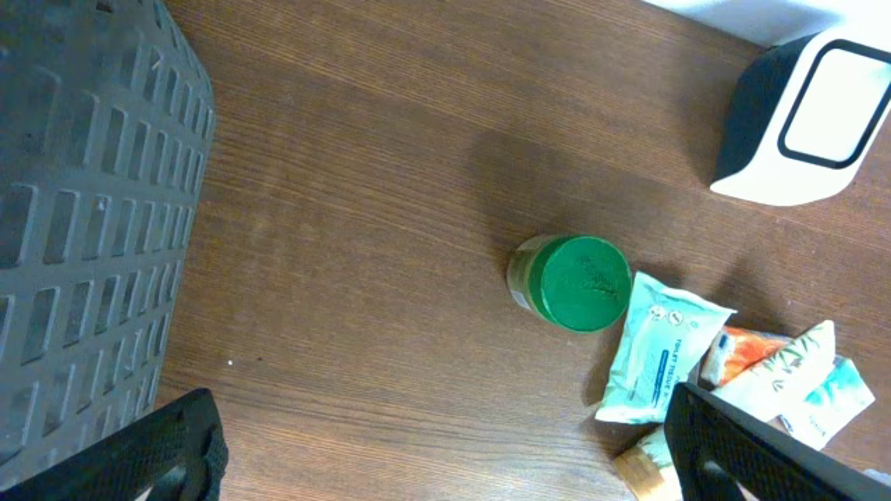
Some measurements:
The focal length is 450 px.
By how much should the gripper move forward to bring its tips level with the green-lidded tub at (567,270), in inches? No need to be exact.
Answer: Around 8in
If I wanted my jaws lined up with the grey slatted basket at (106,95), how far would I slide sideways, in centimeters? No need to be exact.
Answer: Left by 13cm
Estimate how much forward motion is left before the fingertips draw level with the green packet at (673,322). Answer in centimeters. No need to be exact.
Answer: Around 24cm
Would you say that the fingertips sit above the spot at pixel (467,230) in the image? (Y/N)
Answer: N
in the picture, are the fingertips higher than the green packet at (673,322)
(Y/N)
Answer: N
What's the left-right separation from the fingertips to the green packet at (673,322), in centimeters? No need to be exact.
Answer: Right by 19cm
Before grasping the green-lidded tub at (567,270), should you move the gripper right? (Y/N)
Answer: Y
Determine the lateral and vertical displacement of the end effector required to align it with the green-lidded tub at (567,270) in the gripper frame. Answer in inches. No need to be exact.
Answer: Right by 3in, down by 3in
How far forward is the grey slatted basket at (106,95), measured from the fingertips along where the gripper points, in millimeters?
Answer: Around 116mm
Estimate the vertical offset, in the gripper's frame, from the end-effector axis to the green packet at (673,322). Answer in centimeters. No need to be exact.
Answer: Down by 15cm
